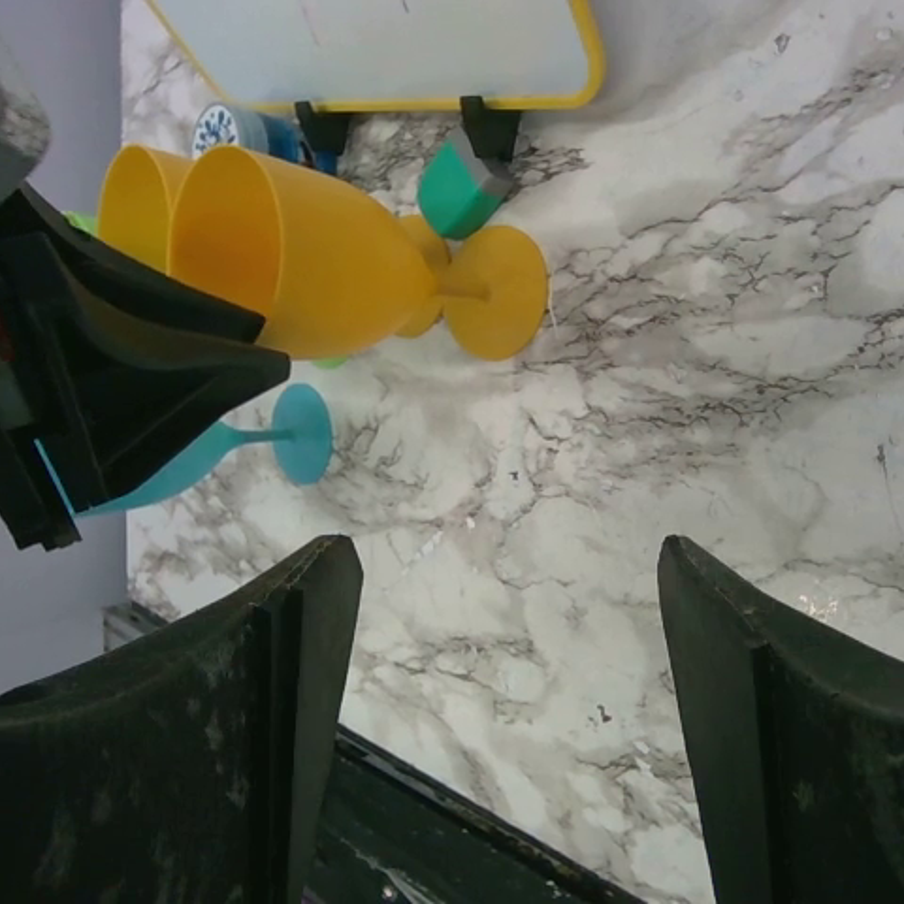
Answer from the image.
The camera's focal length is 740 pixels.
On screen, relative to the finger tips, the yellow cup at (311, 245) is higher.
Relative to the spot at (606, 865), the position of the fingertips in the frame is higher.
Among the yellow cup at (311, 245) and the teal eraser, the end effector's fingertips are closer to the yellow cup.
